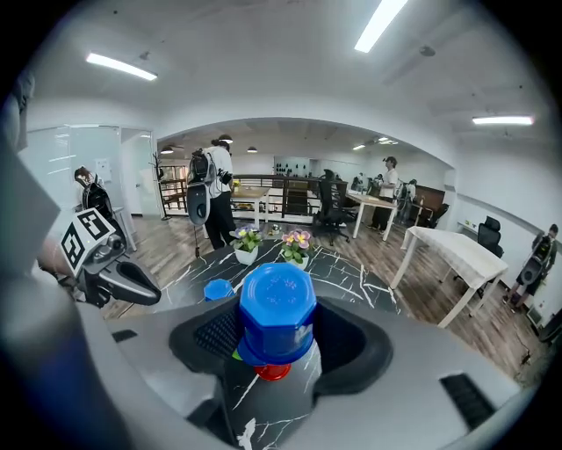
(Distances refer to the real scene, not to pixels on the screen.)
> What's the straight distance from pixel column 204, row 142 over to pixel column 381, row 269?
563 cm
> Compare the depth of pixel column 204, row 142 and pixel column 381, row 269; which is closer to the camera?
Pixel column 381, row 269
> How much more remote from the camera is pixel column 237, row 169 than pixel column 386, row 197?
198 cm
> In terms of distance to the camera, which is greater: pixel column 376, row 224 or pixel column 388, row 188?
Pixel column 376, row 224
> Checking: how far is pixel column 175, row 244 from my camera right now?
188 cm
